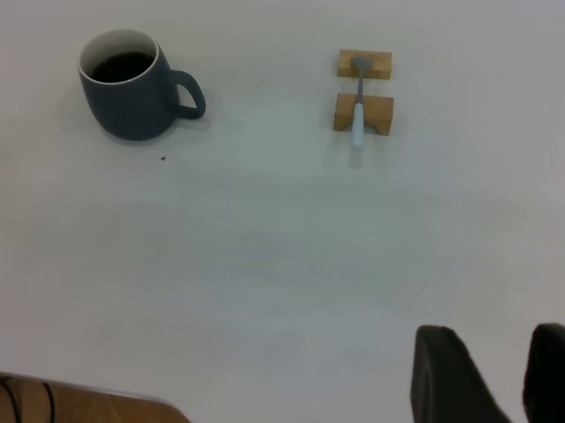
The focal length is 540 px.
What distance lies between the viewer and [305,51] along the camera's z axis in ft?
2.117

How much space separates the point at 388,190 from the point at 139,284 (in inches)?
10.25

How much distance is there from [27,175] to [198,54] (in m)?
0.239

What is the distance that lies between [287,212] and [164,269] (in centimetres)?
13.1

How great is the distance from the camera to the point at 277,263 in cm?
50.7

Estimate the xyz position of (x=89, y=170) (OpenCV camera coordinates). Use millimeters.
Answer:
(-197, -48, 566)

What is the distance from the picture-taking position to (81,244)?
0.522m

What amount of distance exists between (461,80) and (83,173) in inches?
16.91

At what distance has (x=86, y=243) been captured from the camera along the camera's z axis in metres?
0.522

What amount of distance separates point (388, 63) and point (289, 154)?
16.7 cm

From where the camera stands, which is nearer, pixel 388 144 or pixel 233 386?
pixel 233 386

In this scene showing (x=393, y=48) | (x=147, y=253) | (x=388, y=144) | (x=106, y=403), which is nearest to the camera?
(x=106, y=403)

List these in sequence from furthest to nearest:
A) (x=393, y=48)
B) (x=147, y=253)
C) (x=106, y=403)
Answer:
(x=393, y=48)
(x=147, y=253)
(x=106, y=403)

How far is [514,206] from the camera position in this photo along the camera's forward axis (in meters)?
0.533

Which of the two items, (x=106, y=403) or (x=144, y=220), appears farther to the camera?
(x=144, y=220)

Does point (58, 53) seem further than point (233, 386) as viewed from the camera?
Yes

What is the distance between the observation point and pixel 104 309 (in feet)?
1.600

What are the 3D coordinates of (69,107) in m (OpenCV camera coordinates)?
(-0.235, -0.124, 0.609)

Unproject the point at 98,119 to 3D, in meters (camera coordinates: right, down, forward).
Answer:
(-0.191, -0.103, 0.573)

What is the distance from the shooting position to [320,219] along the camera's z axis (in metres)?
0.530

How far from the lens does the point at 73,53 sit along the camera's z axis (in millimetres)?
651

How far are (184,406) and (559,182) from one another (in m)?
0.420

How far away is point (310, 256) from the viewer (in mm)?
510
